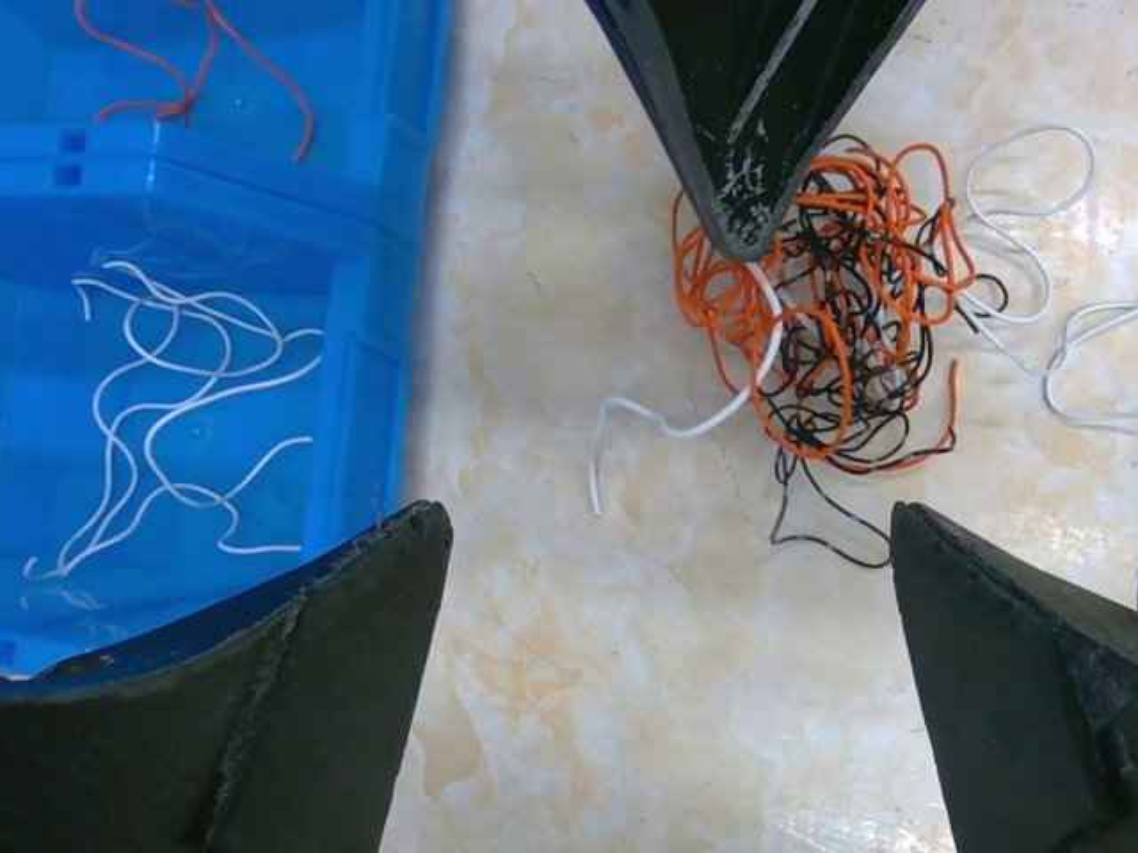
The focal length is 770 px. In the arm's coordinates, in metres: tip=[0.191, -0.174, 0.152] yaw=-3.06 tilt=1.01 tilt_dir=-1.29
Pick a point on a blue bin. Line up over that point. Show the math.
Blue bin: at (13, 223)
Spot straight below the gripper: (777, 519)
Gap right in the picture ≈ -0.248 m
Gap up in the picture ≈ 0.100 m
Picture right, in the arm's axes = (cos(yaw), sin(yaw)) = (cos(-3.06), sin(-3.06)) = (-0.997, -0.082)
Picture up, in the arm's axes = (-sin(yaw), cos(yaw)) = (0.082, -0.997)
Move = gap right * picture right + gap up * picture up = -0.248 * (-0.997, -0.082) + 0.100 * (0.082, -0.997) = (0.255, -0.079) m
New position = tip + move = (0.191, -0.174) + (0.255, -0.079) = (0.446, -0.253) m
Distance to move = sqrt(0.255^2 + (-0.079)^2) = 0.267 m
Lined up already (within 0.02 m)? 0.267 >= 0.02, so no
